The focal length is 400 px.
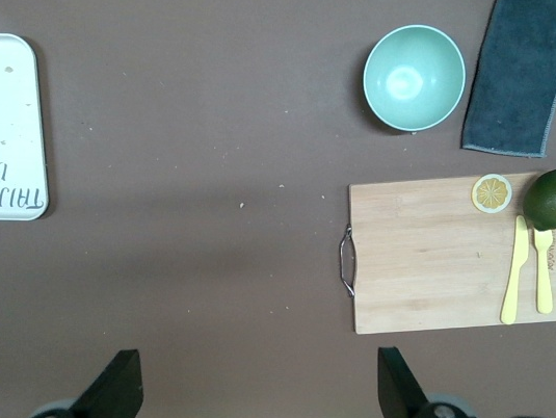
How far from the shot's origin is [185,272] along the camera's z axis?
0.628 m

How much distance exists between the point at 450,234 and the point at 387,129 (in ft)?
0.604

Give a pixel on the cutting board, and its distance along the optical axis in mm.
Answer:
[451, 257], 601 mm

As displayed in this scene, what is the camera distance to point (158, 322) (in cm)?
64.5

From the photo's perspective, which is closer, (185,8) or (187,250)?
(185,8)

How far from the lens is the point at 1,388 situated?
67.3cm

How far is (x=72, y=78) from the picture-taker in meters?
0.578

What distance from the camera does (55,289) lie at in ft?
2.094

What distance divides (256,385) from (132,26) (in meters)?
0.579

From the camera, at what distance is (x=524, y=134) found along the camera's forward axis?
57.1cm

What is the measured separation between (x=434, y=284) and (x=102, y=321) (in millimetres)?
527

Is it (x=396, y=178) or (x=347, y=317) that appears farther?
(x=347, y=317)

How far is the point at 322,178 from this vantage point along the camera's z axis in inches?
23.44

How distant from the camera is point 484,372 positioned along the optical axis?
25.29 inches

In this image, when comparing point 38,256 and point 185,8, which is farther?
point 38,256

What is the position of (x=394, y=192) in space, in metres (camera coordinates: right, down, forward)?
(0.171, -0.024, 0.587)

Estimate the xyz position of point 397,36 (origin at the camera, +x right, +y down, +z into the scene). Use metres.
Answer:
(0.157, -0.226, 0.522)

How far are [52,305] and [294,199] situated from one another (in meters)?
0.421
